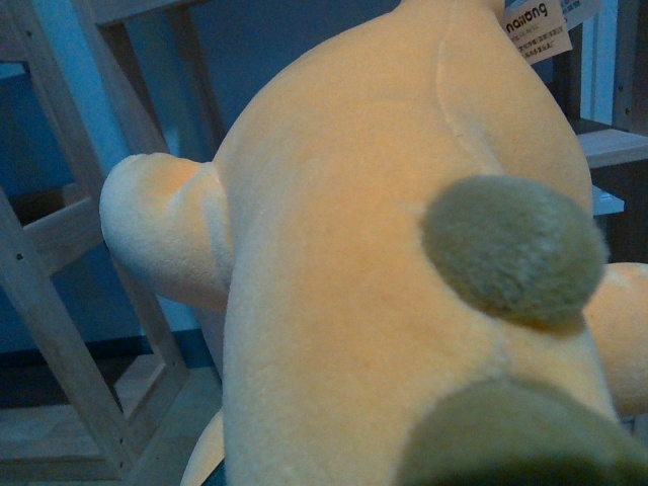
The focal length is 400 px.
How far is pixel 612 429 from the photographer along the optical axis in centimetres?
4.9

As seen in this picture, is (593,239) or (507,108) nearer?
(593,239)

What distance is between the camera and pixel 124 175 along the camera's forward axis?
0.386ft

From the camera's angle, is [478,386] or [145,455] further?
[145,455]

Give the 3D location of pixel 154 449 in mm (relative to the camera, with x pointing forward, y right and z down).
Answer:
(765, -325, 386)

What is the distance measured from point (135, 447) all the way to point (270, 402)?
85.3 centimetres

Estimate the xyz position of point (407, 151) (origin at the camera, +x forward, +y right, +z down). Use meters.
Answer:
(0.069, 0.014, -0.017)

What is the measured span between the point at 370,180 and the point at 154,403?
88.0 centimetres

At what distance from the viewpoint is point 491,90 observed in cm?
10.0

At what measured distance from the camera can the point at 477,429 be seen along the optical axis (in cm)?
4.7

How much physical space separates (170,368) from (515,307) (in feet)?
2.984

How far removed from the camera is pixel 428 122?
0.077m

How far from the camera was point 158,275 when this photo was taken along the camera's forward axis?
0.108m

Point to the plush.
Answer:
(344,303)

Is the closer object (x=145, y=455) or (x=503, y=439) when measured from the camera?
(x=503, y=439)

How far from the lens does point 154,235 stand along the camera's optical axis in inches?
4.17

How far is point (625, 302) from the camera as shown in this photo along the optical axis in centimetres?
10.0

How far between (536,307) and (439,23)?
90mm
